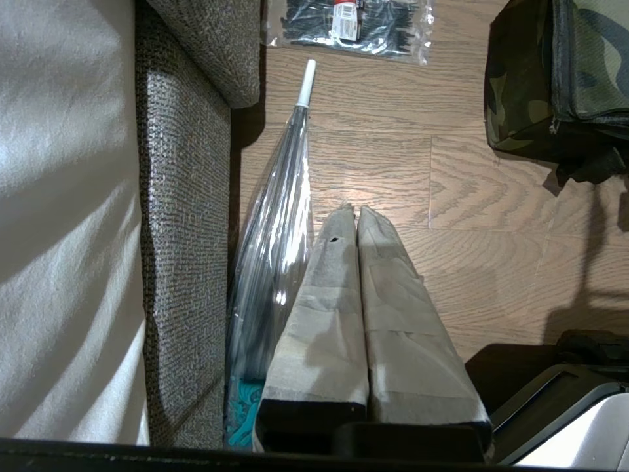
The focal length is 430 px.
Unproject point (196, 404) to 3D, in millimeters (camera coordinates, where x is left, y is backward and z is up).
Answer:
(106, -371, -150)

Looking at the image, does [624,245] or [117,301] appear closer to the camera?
[117,301]

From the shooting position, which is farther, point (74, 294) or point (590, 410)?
point (590, 410)

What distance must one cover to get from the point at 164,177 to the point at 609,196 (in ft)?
1.976

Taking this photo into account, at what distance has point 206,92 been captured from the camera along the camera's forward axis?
37.7 cm

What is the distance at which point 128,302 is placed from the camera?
0.815ft

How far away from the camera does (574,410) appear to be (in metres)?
0.346

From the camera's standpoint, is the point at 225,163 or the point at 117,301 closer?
the point at 117,301

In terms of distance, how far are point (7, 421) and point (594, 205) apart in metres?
0.683

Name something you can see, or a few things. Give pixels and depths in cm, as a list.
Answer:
- umbrella (282, 223): 56.8 cm
- bag (628, 66): 42.9 cm

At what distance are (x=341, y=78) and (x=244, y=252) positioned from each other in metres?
0.285

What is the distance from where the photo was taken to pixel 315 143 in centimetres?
61.1

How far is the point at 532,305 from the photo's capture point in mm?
593

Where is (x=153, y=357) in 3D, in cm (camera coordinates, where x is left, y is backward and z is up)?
(11.1, -28.5, -8.3)

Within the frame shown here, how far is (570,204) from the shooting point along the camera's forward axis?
1.961ft

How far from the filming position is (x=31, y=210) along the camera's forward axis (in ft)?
0.550

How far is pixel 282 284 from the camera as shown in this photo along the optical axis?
540 mm

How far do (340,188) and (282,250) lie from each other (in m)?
0.130
